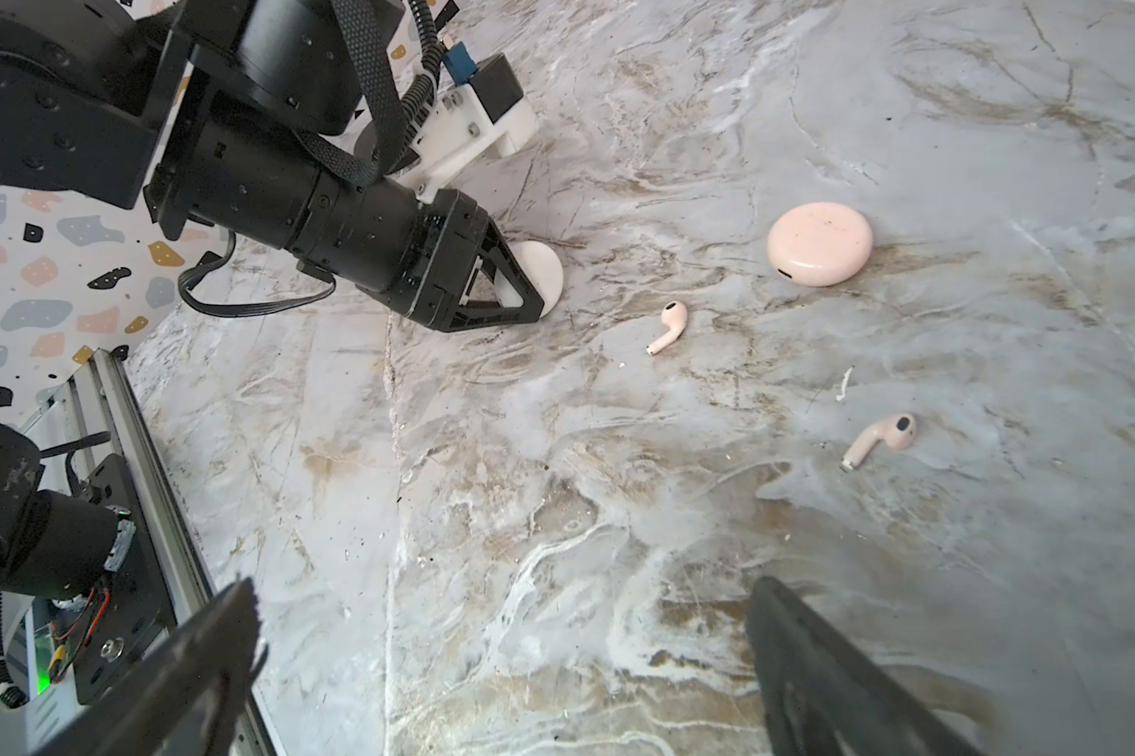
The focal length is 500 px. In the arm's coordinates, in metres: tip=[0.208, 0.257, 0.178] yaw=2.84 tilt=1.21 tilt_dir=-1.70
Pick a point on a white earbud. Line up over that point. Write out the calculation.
White earbud: pixel (893, 430)
Where the gripper would land: (657, 693)
Offset right in the image ≈ 0.122 m
Offset up in the image ≈ 0.081 m
Image right, in the arm's axes = (cos(yaw), sin(yaw)) = (cos(2.84), sin(2.84)) = (-0.955, 0.297)
Image up, in the arm's axes = (-sin(yaw), cos(yaw)) = (-0.297, -0.955)
Move = offset right * image right + offset up * image up = 0.122 * (-0.955, 0.297) + 0.081 * (-0.297, -0.955) = (-0.141, -0.041) m
New position = tip + move = (0.208, 0.257) + (-0.141, -0.041) = (0.067, 0.216) m
Length of the move = sqrt((-0.141)^2 + (-0.041)^2) = 0.147 m
Lined up already (within 0.02 m)? 0.147 >= 0.02, so no
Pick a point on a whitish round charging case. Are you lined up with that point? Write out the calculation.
Whitish round charging case: pixel (819, 237)
Where the gripper would land: (657, 693)
Offset right in the image ≈ 0.132 m
Offset up in the image ≈ 0.181 m
Image right, in the arm's axes = (cos(yaw), sin(yaw)) = (cos(2.84), sin(2.84)) = (-0.955, 0.297)
Image up, in the arm's axes = (-sin(yaw), cos(yaw)) = (-0.297, -0.955)
Move = offset right * image right + offset up * image up = 0.132 * (-0.955, 0.297) + 0.181 * (-0.297, -0.955) = (-0.180, -0.134) m
New position = tip + move = (0.208, 0.257) + (-0.180, -0.134) = (0.028, 0.123) m
Length of the move = sqrt((-0.180)^2 + (-0.134)^2) = 0.224 m
Lined up (within 0.02 m)? 0.224 >= 0.02, so no
